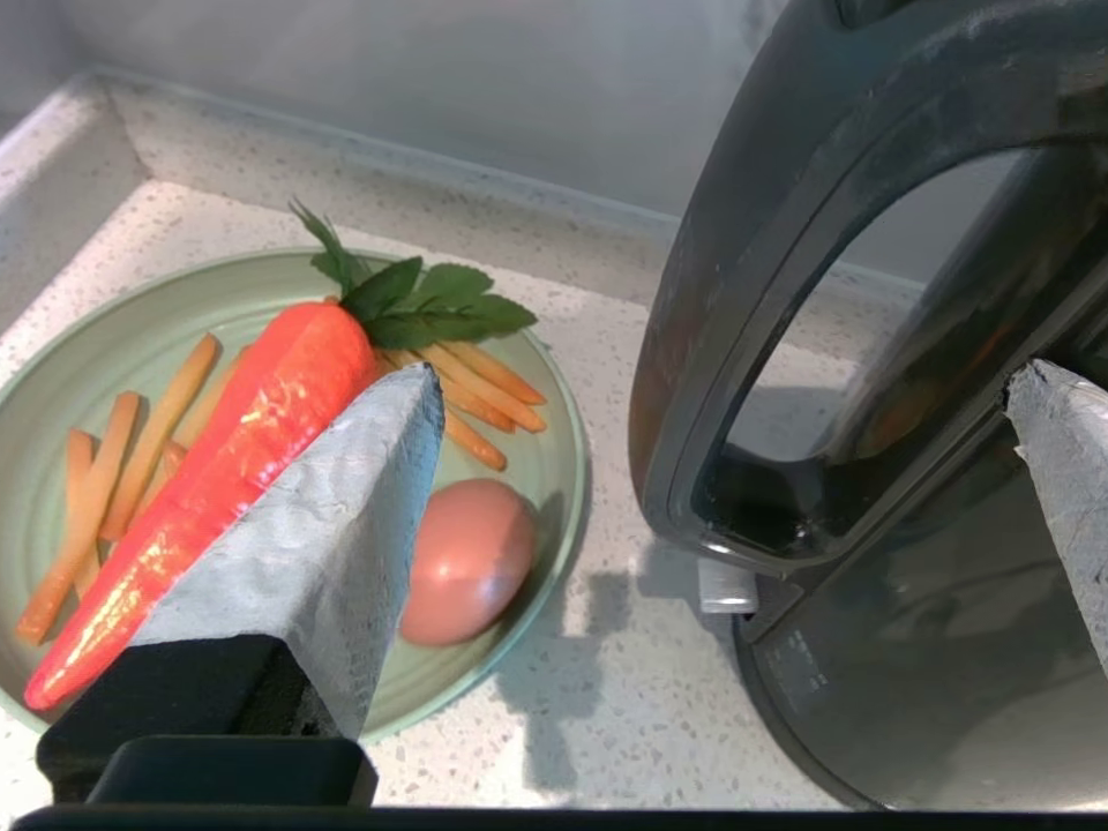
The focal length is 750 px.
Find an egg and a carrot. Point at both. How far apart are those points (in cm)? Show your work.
Egg: pixel (465, 560), depth ≈ 24.2 cm
Carrot: pixel (257, 426), depth ≈ 24.7 cm
Difference across the image ≈ 8.3 cm
Depth difference = 24.7 − 24.2 = 0.5 cm
Total distance = √(difference across the image² + depth difference²) = √(8.3² + 0.5²) = 8.3 cm
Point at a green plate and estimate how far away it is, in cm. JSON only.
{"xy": [28, 391], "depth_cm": 26.5}
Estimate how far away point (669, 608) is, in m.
0.283
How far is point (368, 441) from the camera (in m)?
0.104
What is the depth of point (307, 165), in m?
0.336
